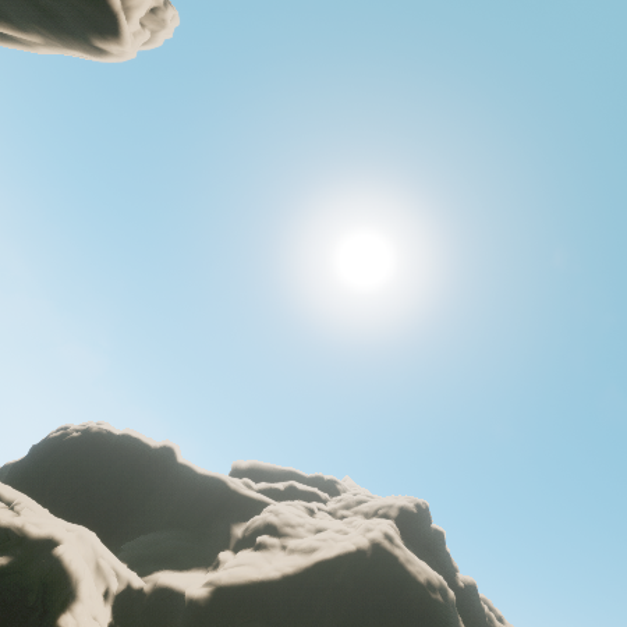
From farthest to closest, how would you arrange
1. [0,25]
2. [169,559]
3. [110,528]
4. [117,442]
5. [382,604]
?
[117,442] > [110,528] > [169,559] > [382,604] > [0,25]

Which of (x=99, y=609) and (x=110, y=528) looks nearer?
(x=99, y=609)

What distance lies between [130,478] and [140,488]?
144 cm

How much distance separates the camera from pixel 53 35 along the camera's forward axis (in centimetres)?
2572

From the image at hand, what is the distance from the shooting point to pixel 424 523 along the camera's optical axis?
54074 mm

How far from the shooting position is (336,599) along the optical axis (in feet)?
113

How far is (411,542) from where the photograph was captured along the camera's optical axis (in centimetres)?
4848

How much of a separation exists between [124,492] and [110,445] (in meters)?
5.75

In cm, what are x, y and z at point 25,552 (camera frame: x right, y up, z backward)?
(-1470, -1242, -2489)

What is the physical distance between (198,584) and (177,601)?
1576 mm

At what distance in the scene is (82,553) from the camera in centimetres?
2657

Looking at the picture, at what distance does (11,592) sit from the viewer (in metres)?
22.8

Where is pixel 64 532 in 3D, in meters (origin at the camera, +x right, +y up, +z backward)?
(-13.24, -11.90, -25.76)

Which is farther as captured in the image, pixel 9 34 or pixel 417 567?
pixel 417 567

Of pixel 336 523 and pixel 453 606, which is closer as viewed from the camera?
pixel 453 606

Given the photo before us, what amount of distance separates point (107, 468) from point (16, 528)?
23.6 meters

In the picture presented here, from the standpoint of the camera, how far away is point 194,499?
47679mm

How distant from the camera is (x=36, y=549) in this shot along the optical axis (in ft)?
82.6

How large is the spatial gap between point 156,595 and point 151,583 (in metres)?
1.27

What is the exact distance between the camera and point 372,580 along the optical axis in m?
36.1

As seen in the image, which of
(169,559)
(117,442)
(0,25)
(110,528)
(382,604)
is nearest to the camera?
(0,25)

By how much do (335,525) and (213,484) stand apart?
13.5 meters

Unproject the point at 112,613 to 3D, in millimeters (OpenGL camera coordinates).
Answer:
(-12291, -18739, -29386)
